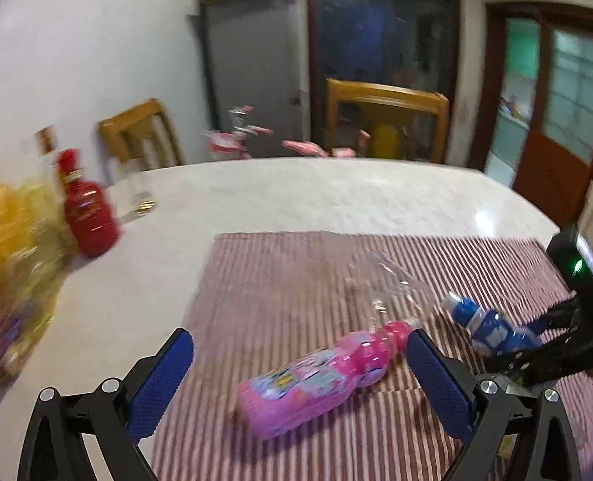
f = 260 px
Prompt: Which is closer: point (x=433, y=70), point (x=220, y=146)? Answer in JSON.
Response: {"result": "point (x=220, y=146)"}

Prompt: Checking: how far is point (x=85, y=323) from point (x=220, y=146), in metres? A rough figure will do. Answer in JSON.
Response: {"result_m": 1.2}

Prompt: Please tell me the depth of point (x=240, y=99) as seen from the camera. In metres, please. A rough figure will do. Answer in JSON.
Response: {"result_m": 1.5}

